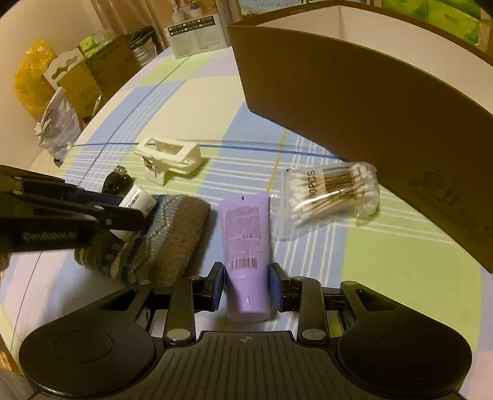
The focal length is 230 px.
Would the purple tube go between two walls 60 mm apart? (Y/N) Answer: Y.
